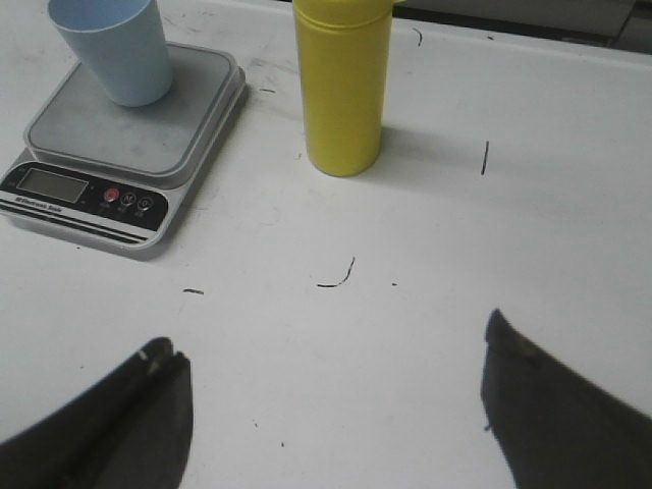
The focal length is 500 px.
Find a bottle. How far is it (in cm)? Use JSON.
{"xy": [342, 35], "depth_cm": 30.6}
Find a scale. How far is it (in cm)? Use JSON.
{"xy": [103, 177], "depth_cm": 40.3}
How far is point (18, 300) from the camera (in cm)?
37.4
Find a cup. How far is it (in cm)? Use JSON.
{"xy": [116, 38], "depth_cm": 34.9}
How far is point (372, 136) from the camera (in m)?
0.394
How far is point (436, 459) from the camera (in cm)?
30.9
